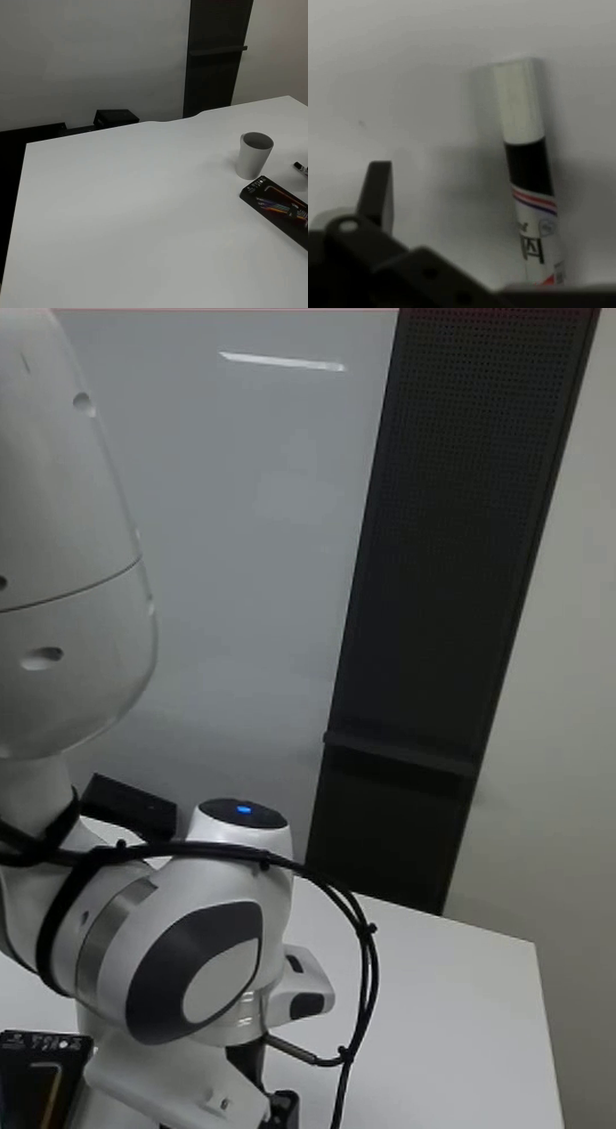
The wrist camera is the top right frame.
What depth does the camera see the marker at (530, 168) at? 7.2 inches
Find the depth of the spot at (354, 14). 7.0 inches
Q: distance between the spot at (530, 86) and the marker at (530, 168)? 1.2 inches
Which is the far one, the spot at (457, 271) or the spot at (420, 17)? the spot at (420, 17)
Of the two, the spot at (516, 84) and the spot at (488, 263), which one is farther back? the spot at (488, 263)
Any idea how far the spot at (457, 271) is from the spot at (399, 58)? 4.3 inches
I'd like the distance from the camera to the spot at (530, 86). 7.2 inches
